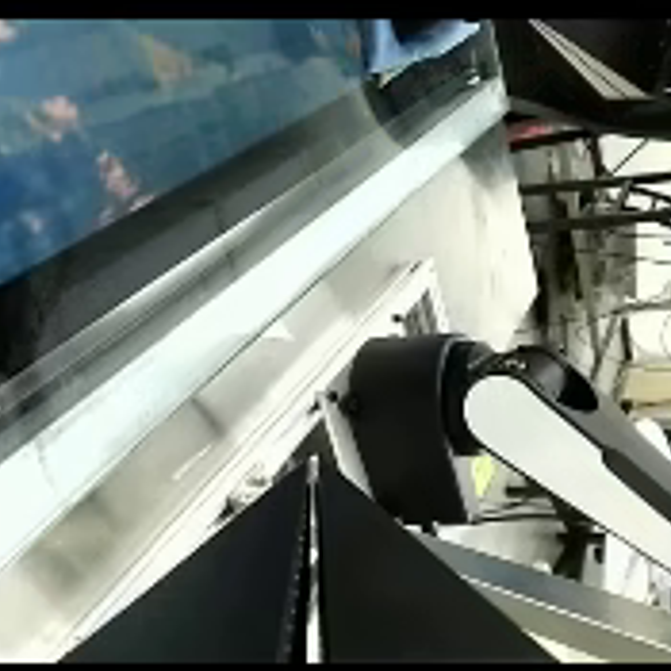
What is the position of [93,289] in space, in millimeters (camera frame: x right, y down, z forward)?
(-127, -24, 483)

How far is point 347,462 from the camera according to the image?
65.8 cm

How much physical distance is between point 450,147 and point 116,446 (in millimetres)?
571

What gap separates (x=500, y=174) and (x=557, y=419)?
52.8 centimetres

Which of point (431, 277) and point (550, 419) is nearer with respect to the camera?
point (550, 419)

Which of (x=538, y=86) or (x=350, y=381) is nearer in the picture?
(x=350, y=381)

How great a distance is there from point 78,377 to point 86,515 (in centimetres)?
6.9

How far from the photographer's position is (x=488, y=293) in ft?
3.324

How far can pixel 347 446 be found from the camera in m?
0.660

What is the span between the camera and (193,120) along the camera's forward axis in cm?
57.0

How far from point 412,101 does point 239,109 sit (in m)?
0.291

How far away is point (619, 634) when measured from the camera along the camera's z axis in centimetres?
35.8

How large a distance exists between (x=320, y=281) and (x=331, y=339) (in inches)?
1.72

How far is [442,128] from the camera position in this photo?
0.920 metres

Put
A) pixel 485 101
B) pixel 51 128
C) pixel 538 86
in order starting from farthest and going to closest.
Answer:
pixel 538 86 → pixel 485 101 → pixel 51 128

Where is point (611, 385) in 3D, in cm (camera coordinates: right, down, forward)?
(123.5, 22.4, 415.5)

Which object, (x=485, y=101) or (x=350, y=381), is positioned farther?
(x=485, y=101)

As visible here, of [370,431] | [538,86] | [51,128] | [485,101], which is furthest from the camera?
[538,86]

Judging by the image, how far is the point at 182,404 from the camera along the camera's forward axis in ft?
1.728

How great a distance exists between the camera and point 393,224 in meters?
0.804

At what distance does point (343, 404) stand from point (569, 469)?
0.528 feet

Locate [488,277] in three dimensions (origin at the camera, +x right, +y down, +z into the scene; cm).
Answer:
(16.8, -6.3, 101.6)

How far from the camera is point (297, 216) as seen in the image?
0.672 m
